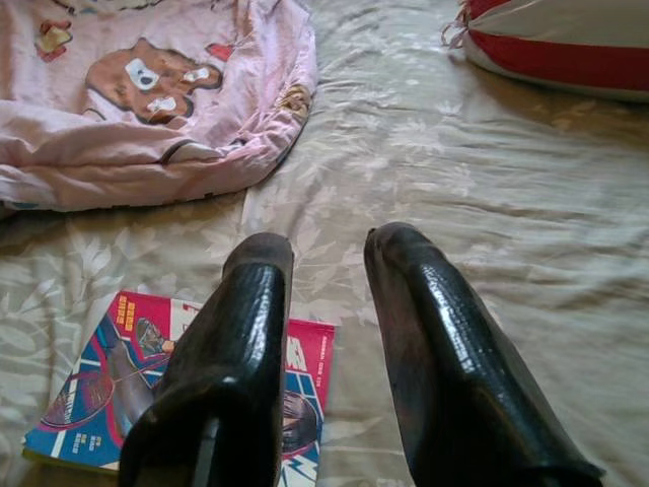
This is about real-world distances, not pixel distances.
The vector from the spot at pixel [66, 222] to the spot at pixel [155, 279] has a length of 133 mm.
In this photo, of the spot at pixel [126, 219] and the spot at pixel [548, 101], the more distant one is the spot at pixel [548, 101].
The straight-line distance between the spot at pixel [548, 101] and the spot at pixel [415, 121] is 266 mm.
Relative to the camera, the spot at pixel [138, 153] sits at a depth of 451 mm.
